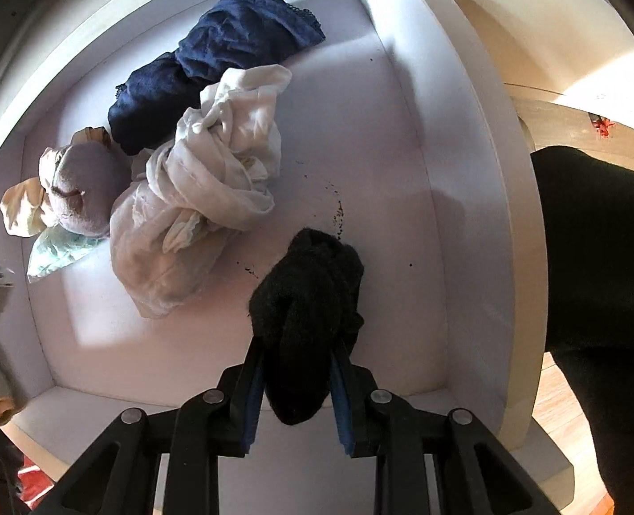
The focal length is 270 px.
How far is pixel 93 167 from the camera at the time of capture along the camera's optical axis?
12.8 centimetres

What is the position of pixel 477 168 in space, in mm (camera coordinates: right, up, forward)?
(76, 42, 108)

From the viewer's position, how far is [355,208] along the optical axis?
0.185 m

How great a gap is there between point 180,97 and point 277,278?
156 mm

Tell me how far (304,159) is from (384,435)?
172 millimetres

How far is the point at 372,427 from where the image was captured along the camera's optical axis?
70mm

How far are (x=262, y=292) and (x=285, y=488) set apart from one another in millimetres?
129

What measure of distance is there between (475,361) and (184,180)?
19.2cm

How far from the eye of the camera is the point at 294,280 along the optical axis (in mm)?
110

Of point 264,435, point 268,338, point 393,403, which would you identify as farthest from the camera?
point 264,435

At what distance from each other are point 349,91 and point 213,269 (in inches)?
6.75

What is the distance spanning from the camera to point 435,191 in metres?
0.172

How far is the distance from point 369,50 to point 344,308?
0.652ft

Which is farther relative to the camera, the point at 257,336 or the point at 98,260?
the point at 98,260

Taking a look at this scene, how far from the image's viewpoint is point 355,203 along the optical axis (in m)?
0.185

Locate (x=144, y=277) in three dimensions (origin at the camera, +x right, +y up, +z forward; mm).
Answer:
(-100, -11, 136)

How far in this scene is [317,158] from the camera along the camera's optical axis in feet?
0.606

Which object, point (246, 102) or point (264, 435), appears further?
point (264, 435)

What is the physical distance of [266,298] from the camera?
0.362 feet

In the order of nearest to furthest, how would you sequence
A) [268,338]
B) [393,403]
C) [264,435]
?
[393,403] < [268,338] < [264,435]

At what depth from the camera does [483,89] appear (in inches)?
3.38

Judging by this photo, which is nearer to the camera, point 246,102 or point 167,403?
point 246,102

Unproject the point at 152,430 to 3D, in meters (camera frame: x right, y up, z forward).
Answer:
(-0.049, -0.052, 0.059)
